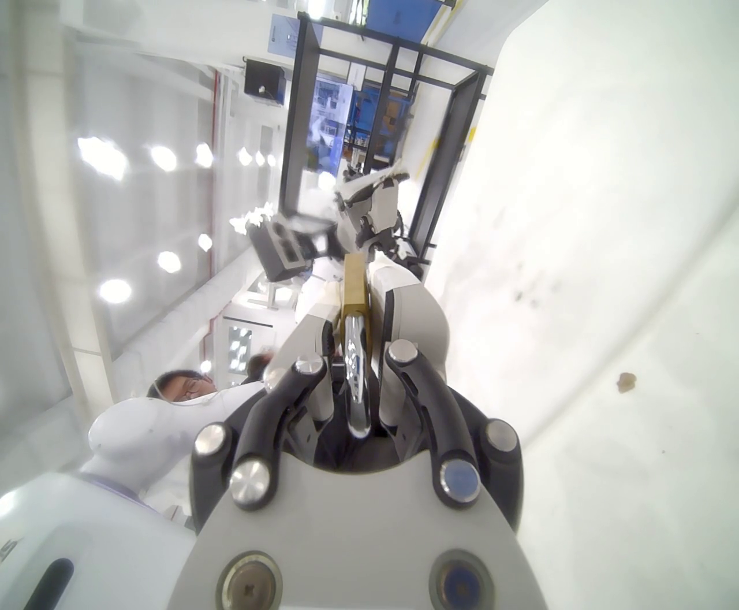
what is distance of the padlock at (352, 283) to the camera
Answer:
4.5 in.
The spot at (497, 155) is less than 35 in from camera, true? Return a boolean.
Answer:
True
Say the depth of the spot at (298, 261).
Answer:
11.2 in.
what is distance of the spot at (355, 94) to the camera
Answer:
155.9 in.
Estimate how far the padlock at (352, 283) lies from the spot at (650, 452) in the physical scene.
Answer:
7.8 in.
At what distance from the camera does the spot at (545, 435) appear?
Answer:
8.7 in.
